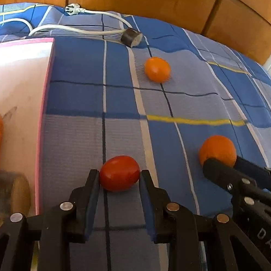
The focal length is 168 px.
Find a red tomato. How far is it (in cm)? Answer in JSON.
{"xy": [119, 177], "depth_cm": 11.5}
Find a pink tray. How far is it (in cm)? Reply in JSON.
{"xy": [22, 122], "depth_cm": 14.2}
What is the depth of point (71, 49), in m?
0.220
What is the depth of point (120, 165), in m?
0.119
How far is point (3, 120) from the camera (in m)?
0.139
